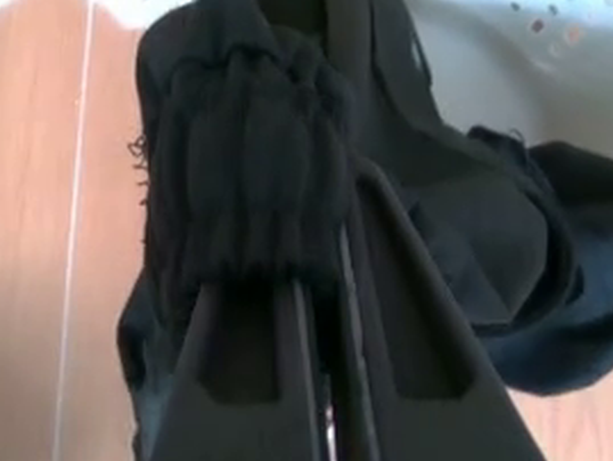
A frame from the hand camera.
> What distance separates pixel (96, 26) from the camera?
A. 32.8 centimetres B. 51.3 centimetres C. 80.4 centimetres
C
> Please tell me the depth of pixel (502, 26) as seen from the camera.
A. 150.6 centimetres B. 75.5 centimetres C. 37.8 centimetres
B
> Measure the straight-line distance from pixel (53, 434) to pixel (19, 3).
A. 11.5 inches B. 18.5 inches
B
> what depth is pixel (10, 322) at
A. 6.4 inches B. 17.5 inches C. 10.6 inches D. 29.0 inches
D
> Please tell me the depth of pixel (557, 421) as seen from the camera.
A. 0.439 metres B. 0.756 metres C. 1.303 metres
B
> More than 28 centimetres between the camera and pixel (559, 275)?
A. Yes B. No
A
